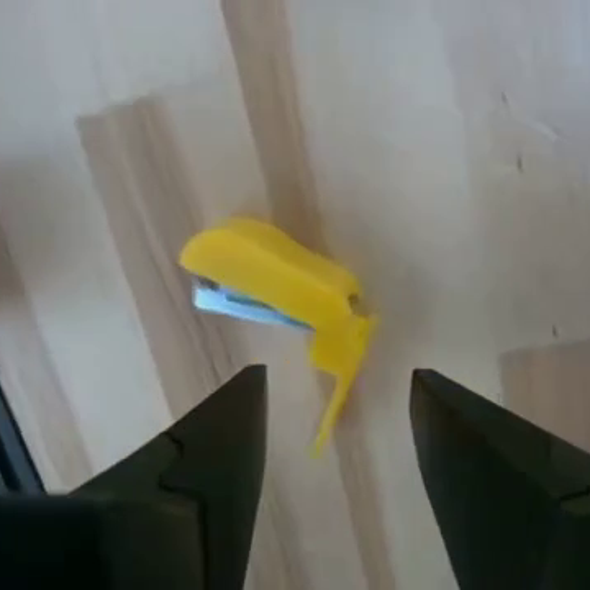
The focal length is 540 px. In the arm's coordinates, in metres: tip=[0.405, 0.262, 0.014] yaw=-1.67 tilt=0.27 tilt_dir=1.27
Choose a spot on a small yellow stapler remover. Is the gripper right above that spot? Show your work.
Small yellow stapler remover: at (276, 295)
Spot straight below the gripper: (351, 366)
Gap right in the image ≈ -0.016 m
Gap up in the image ≈ 0.017 m
Image right, in the arm's axes = (cos(yaw), sin(yaw)) = (cos(-1.67), sin(-1.67)) = (-0.099, -0.995)
Image up, in the arm's axes = (-sin(yaw), cos(yaw)) = (0.995, -0.099)
Move = gap right × image right + gap up × image up = -0.016 × (-0.099, -0.995) + 0.017 × (0.995, -0.099) = (0.018, 0.014) m
Goal = tip + move = (0.405, 0.262) + (0.018, 0.014) = (0.423, 0.276) m
Length of the move = √(0.018² + 0.014²) = 0.023 m
Lined up (within 0.02 m)? 0.023 ≥ 0.02, so no
